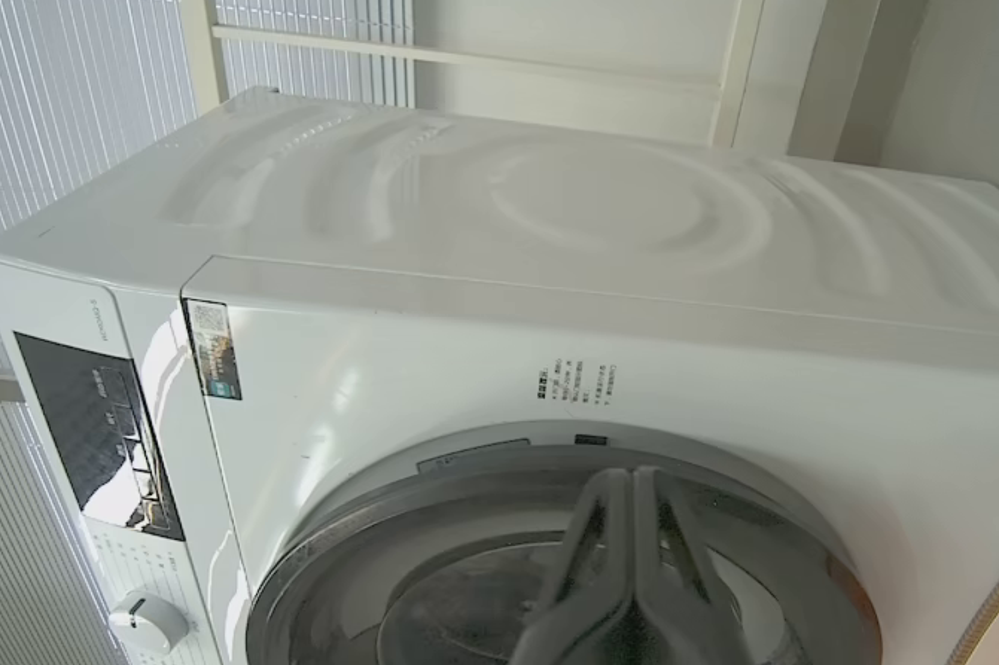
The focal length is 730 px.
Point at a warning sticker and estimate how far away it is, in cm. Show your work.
Location: (581, 378)
Edges: (536, 377), (615, 385)
Size in the image = √((615 − 536)² + (385 − 377)²) = 79 px
True size ≈ 4.9 cm
Distance = focal length × true size ÷ size in the image = 730 × 4.9 ÷ 79 = 45.3 cm
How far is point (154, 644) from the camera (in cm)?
57.9
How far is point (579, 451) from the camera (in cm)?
45.1
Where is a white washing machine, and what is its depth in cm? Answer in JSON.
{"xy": [368, 316], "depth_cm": 43.2}
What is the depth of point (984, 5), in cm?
90.2
